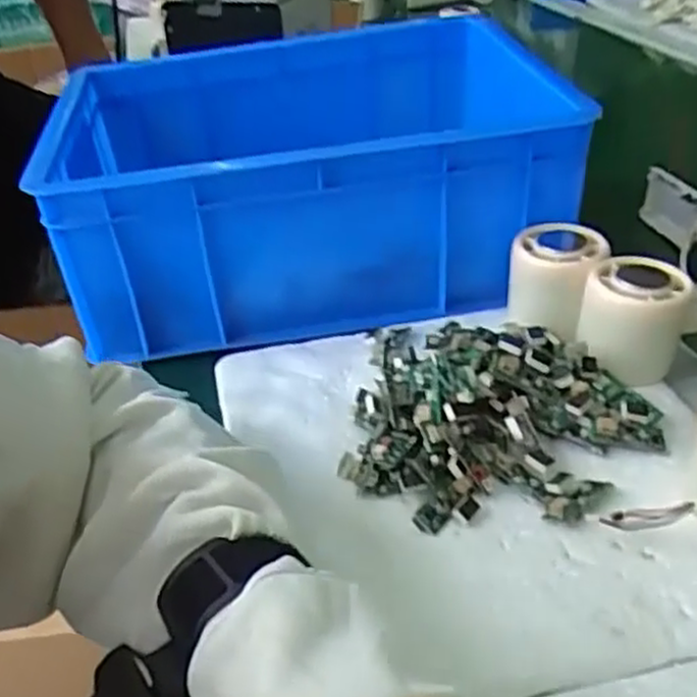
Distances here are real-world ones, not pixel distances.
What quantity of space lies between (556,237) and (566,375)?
10.4cm

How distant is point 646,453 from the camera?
0.40 m

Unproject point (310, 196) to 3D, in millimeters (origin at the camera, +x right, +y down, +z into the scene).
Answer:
(-23, -89, 465)

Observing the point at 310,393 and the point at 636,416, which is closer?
the point at 636,416

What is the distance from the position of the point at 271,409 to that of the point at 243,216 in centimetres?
11.7

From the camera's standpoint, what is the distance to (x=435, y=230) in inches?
19.65

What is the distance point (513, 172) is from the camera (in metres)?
0.48

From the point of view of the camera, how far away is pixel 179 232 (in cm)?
46.8

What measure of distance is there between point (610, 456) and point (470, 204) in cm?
18.4

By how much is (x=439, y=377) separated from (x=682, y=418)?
0.447ft

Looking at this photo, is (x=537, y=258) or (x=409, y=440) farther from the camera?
(x=537, y=258)

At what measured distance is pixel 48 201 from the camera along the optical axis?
43.9 centimetres

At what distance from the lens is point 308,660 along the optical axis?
0.20 m

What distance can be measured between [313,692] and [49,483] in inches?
5.55

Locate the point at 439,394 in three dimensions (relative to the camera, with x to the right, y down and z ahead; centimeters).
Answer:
(4.6, 2.4, 39.4)

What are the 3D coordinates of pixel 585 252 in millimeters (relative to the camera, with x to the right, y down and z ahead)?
(140, -56, 467)

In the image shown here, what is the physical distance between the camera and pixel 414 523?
14.01 inches

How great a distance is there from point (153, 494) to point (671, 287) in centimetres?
30.2

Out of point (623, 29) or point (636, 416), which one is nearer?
point (636, 416)

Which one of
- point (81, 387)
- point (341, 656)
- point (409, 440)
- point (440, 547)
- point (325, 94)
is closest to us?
point (341, 656)

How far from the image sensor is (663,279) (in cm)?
43.4

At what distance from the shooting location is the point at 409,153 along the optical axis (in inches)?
17.74

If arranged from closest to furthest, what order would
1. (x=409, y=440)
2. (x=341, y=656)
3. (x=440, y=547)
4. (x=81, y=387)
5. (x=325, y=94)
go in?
(x=341, y=656), (x=81, y=387), (x=440, y=547), (x=409, y=440), (x=325, y=94)
